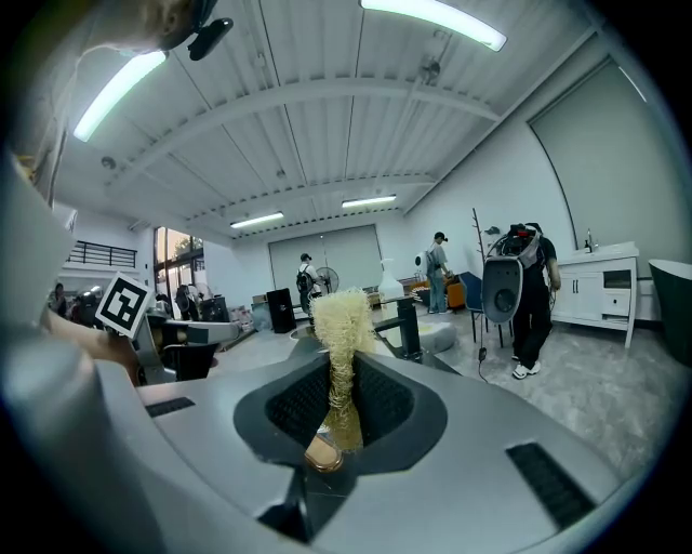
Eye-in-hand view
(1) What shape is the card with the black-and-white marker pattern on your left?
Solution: Square
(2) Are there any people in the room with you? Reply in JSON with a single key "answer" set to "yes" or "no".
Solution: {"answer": "yes"}
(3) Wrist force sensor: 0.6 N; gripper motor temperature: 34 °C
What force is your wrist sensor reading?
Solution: 0.6 N
(4) Along the viewing direction, how far away is the surface at (204,219)? I need it in centimetres. No need to be exact. Spell it out.
Solution: two hundred ninety-eight centimetres
(5) Report the depth value at the surface at (343,196). I need it in centimetres. No need to be exact. Spell it out.
Solution: three hundred seventy-one centimetres
(6) How far does the surface at (442,203) lie from the point of view of this shot? I need it in centimetres. No need to be exact. Spell it out.
Solution: three hundred twenty-five centimetres
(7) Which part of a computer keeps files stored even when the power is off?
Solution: The storage drive
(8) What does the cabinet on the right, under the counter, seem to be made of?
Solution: Painted wood
(9) Give me the depth of the spot near (337,356). I need it in centimetres. No need to be exact. Spell it out.
Solution: ten centimetres
